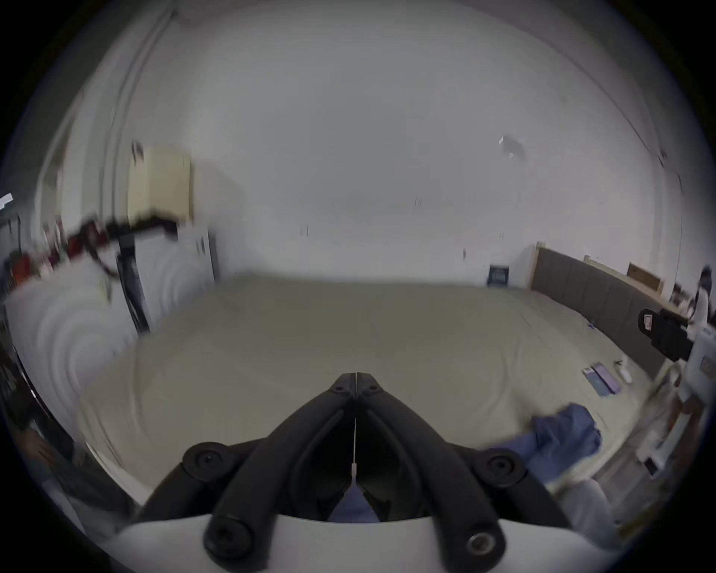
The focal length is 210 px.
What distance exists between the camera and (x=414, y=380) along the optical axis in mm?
446

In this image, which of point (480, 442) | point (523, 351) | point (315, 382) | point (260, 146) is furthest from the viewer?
point (260, 146)

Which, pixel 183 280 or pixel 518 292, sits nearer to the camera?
pixel 183 280

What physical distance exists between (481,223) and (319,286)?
3.330ft

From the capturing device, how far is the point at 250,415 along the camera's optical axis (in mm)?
322

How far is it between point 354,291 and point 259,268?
2.212 feet

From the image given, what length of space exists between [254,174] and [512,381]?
1480mm

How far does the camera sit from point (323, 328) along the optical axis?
63.0 centimetres

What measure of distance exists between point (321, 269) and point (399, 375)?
0.885m

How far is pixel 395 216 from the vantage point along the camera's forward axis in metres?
1.113

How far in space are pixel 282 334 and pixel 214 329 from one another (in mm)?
231

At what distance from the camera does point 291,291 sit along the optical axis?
2.887ft

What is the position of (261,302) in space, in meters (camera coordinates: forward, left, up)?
(0.761, 0.374, -0.058)

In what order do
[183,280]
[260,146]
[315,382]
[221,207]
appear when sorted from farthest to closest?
1. [221,207]
2. [260,146]
3. [183,280]
4. [315,382]

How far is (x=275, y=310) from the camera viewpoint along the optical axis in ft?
2.319

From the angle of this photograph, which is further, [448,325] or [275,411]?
[448,325]

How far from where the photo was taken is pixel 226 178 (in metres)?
1.021

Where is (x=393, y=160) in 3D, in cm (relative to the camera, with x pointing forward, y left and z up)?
(100.6, -18.8, 68.7)

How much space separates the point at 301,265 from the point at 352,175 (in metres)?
0.592

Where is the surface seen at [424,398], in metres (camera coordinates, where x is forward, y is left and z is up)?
(0.397, -0.140, -0.235)

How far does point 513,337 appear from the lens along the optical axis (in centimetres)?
60.2

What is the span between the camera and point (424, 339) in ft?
1.972
